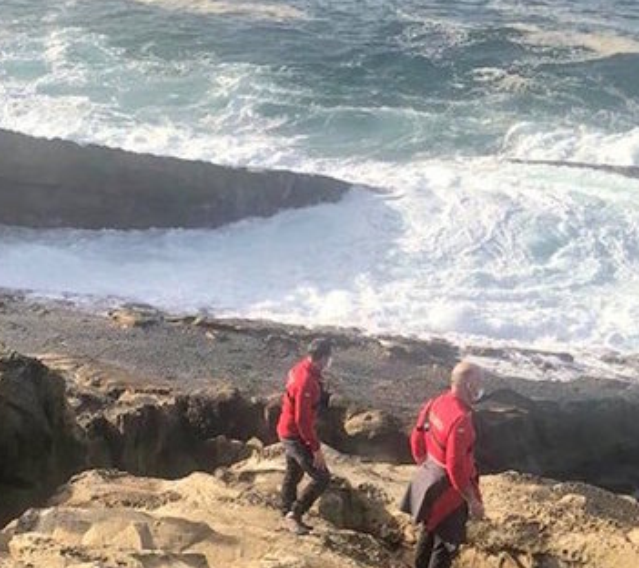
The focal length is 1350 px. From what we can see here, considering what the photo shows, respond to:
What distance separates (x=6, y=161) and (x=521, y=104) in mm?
12658

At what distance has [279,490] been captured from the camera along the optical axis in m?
9.38

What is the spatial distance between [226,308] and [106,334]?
284cm

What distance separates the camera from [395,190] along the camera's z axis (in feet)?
76.0

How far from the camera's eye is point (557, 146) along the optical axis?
88.3 ft

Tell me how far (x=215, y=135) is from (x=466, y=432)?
62.5 ft

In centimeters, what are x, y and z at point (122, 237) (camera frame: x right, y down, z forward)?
(-300, -71, 2038)

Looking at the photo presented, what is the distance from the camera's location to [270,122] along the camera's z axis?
27.0 meters

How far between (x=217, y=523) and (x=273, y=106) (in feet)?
65.9

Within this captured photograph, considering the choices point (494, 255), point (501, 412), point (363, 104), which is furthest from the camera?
point (363, 104)

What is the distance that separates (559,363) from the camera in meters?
17.4

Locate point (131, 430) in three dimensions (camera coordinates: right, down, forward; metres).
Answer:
(-1.64, 1.28, 11.68)

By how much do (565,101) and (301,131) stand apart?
6.34 metres

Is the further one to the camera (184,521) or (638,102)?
(638,102)

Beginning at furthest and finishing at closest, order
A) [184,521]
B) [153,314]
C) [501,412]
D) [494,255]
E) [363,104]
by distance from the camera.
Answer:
[363,104] > [494,255] > [153,314] > [501,412] > [184,521]

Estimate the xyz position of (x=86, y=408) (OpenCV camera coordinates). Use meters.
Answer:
(-2.08, 1.12, 11.92)

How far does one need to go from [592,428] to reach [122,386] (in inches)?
206

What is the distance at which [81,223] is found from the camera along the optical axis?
2061 cm

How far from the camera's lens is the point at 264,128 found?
26.7 m

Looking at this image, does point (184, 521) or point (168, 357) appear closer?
point (184, 521)

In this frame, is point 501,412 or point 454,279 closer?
point 501,412

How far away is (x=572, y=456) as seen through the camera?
14.6 m

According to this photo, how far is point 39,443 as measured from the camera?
10.4 m
